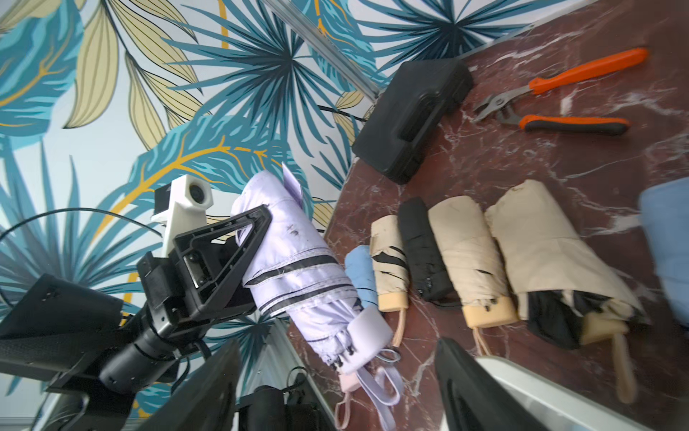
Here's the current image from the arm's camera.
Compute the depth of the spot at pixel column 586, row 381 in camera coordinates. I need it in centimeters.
The camera sees the spot at pixel column 586, row 381 at a depth of 22.8 cm.
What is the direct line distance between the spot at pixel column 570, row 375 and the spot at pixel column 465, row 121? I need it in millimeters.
From the spot at pixel column 570, row 375 to the spot at pixel column 465, row 121 it is 373 mm.
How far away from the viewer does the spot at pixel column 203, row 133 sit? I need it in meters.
Relative to the camera, the spot at pixel column 203, row 133 sits at a depth of 0.573 m.
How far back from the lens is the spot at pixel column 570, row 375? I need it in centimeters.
From where the picture was taken, the spot at pixel column 570, row 375 is about 23.7 cm away.
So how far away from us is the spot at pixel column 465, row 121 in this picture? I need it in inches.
The spot at pixel column 465, row 121 is at a depth of 17.7 in.
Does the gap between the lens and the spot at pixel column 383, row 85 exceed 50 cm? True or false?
true
